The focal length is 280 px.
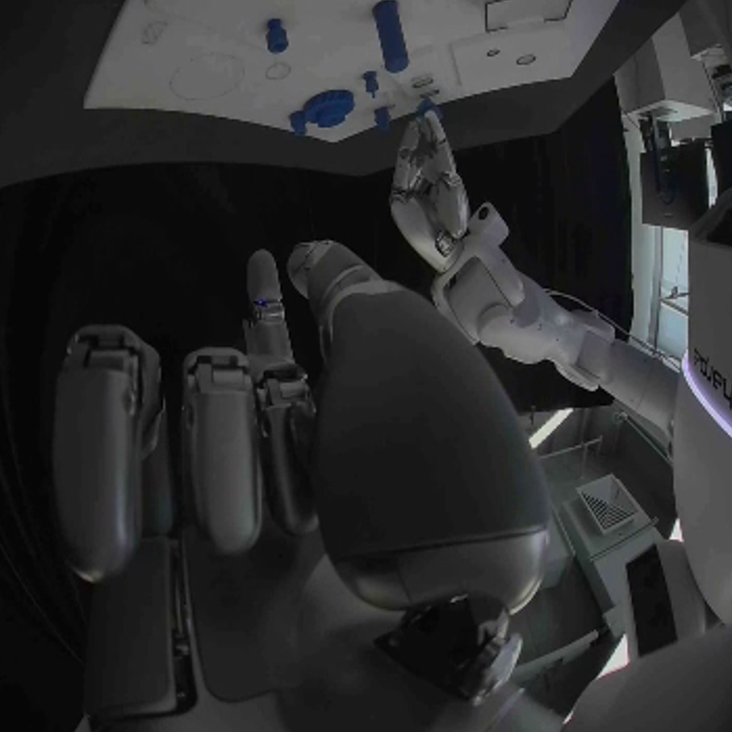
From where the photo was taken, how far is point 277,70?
0.584 ft

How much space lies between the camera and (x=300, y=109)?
264 millimetres

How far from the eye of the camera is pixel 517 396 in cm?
135.3

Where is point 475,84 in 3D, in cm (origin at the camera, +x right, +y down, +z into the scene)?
(15.1, -27.7, 27.0)

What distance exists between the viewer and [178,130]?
0.21 m

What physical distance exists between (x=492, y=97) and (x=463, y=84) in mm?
111

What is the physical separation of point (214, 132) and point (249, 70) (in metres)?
0.12

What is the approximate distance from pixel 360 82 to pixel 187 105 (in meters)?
0.18

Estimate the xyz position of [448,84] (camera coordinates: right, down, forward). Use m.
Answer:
(0.112, -0.270, 0.267)

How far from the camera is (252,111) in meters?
0.23

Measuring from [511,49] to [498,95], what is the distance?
166 mm

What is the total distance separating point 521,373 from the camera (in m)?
1.30

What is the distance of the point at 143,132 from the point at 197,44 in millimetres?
136

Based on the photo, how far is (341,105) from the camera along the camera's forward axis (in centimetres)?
25.7

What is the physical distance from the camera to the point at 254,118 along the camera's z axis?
0.25 meters

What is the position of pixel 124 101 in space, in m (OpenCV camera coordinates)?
(-0.187, -0.165, 0.123)

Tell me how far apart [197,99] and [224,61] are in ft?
0.18

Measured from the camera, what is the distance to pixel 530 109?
0.38 m
